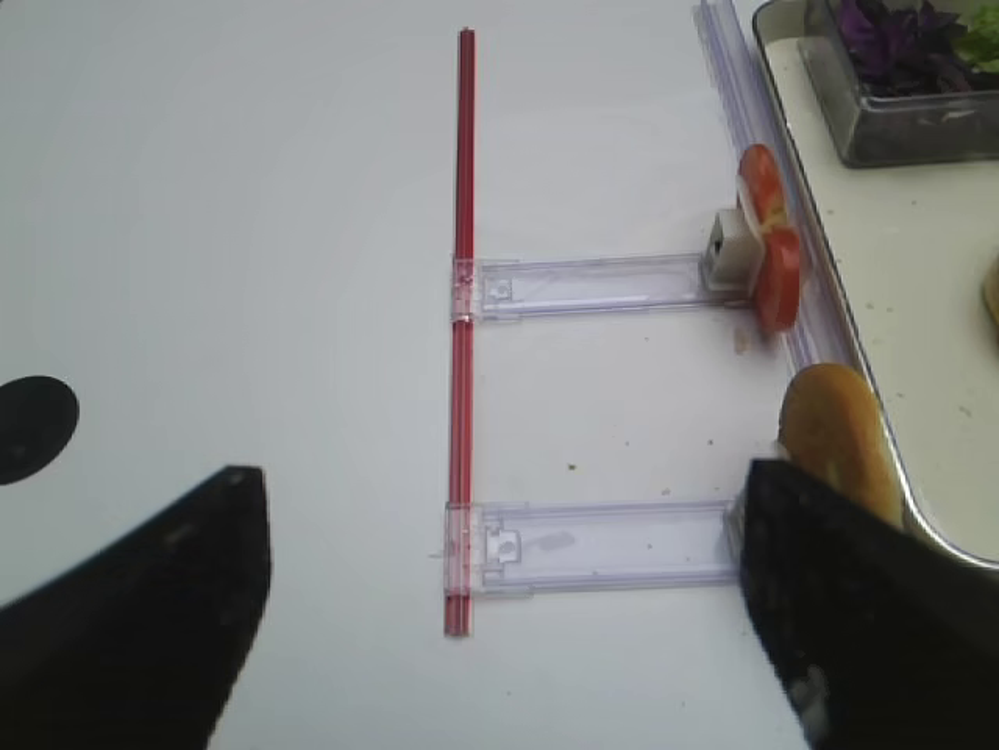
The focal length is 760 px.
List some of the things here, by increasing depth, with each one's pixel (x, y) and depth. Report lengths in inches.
- brown bread roll: [829, 425], 10.5 in
- red stick: [458, 607], 12.6 in
- clear plastic strip: [490, 550], 13.0 in
- black disc: [38, 414], 15.1 in
- white tray: [912, 249], 15.8 in
- clear plastic strip: [484, 291], 16.0 in
- clear plastic container: [867, 130], 16.4 in
- purple lettuce: [906, 52], 17.9 in
- clear plastic strip: [735, 72], 19.1 in

